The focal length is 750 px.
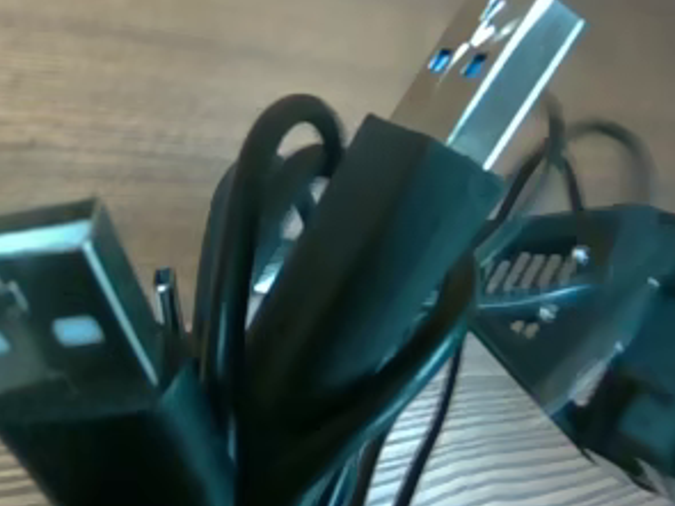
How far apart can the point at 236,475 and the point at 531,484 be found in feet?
1.348

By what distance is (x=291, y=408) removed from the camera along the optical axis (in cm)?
9.1

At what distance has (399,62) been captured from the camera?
440 mm

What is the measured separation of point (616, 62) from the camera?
1.912 feet

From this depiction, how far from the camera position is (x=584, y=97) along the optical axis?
551 mm

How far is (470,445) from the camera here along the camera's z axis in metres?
0.432

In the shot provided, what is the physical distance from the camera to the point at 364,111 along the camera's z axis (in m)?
0.418

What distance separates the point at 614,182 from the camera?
556 millimetres

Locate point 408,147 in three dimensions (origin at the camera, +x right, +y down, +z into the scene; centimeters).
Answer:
(0.9, -1.4, 10.1)

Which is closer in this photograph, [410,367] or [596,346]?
[410,367]

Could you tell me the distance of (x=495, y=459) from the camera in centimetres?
44.4

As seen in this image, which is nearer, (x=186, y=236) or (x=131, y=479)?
(x=131, y=479)

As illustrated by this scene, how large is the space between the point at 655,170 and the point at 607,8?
0.127 meters

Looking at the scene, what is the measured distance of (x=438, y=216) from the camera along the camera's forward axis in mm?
99

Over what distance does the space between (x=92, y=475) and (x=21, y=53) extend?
0.275 meters

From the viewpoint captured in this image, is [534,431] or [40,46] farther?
[534,431]

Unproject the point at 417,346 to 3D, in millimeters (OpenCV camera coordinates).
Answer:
(10, 12, 100)

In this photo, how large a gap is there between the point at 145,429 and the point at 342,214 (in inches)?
1.70

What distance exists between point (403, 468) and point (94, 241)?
0.361 m

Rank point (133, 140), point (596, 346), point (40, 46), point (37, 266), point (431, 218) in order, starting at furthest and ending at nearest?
point (133, 140) → point (40, 46) → point (596, 346) → point (431, 218) → point (37, 266)

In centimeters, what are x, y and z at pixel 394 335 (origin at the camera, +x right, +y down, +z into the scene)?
(0.7, 1.0, 9.8)

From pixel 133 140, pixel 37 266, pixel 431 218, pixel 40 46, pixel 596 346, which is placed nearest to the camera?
pixel 37 266
